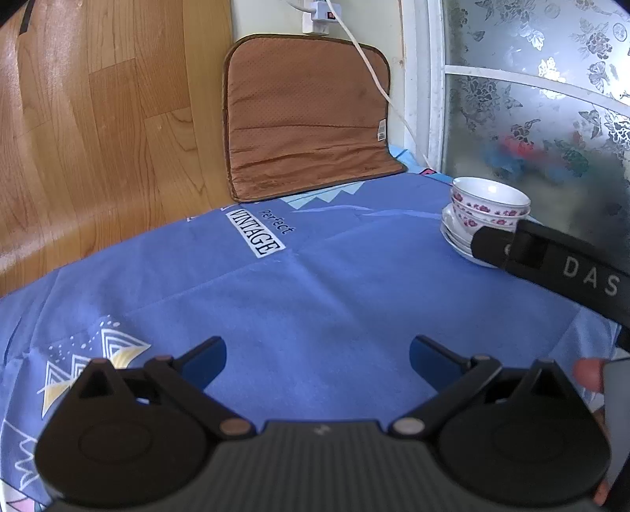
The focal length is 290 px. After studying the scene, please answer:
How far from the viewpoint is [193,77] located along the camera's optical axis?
1.338 ft

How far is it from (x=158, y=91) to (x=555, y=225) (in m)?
0.83

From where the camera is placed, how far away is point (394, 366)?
203 mm

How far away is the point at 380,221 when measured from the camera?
0.39 meters

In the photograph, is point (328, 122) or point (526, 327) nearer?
point (526, 327)

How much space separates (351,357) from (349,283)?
8.9 cm

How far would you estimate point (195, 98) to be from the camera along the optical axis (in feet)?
1.42

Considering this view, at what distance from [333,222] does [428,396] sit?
10.53 inches

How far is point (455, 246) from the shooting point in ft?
0.97

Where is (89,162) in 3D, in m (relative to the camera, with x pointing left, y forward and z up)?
(0.428, 0.382, 0.196)

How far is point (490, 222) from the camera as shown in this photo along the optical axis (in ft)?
0.85

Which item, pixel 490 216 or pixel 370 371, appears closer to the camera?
pixel 370 371

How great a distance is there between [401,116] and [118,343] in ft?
2.48

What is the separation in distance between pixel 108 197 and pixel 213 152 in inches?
8.95

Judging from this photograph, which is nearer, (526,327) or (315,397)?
(315,397)

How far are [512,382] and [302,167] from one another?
0.57 m

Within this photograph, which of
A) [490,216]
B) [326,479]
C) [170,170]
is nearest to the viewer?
[326,479]

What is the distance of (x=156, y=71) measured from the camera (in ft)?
1.20

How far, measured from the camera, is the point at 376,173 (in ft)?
1.90

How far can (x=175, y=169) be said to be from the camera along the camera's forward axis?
48.5 centimetres

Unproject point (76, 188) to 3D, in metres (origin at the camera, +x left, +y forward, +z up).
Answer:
(0.461, 0.388, 0.151)

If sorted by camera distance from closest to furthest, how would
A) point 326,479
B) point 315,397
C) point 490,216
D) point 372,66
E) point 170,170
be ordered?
point 326,479 < point 315,397 < point 490,216 < point 170,170 < point 372,66

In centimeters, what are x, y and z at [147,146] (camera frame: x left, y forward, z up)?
(32.3, 43.4, 22.5)
